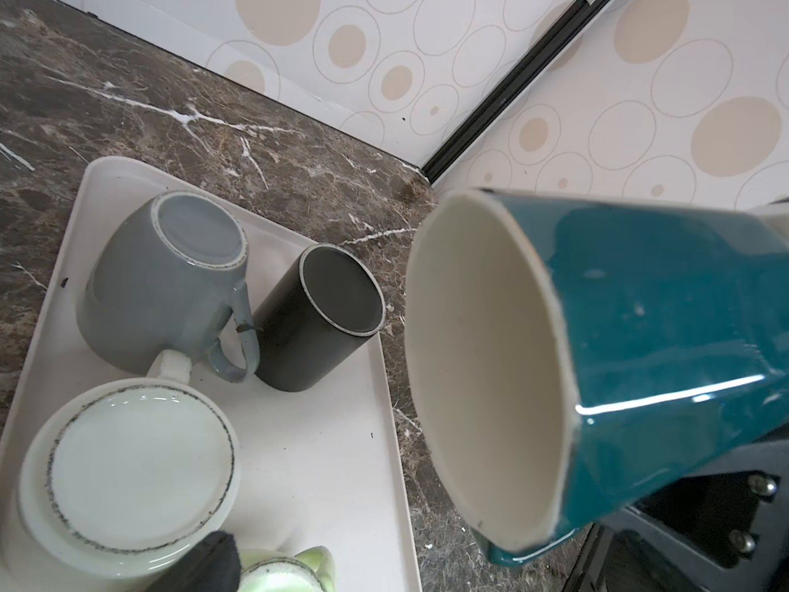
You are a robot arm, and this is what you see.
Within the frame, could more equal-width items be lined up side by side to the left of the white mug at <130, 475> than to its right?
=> no
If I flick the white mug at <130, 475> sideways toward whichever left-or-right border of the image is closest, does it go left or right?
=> left
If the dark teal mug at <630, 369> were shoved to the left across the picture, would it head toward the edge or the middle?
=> the middle
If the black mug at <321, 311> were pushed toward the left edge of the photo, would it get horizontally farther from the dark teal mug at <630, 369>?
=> yes
